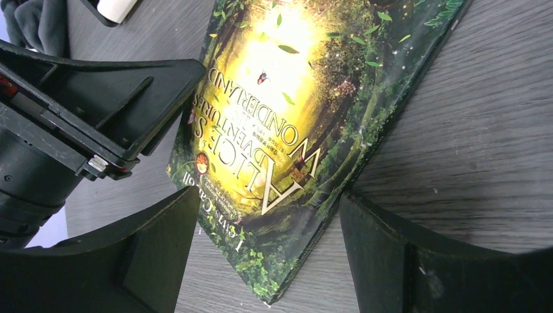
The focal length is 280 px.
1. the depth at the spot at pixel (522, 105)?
104 mm
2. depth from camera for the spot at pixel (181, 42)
257 mm
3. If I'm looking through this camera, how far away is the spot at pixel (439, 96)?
122 mm
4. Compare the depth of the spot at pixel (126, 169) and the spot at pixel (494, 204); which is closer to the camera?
the spot at pixel (494, 204)
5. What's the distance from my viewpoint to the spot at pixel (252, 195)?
184 mm
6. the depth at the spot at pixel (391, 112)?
127 mm
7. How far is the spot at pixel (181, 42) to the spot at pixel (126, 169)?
132 mm
